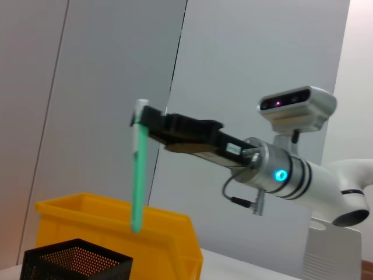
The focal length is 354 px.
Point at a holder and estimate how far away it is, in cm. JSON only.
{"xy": [75, 262], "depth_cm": 37.9}
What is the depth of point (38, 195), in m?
0.57
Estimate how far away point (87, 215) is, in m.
0.45
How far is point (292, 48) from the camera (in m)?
0.89
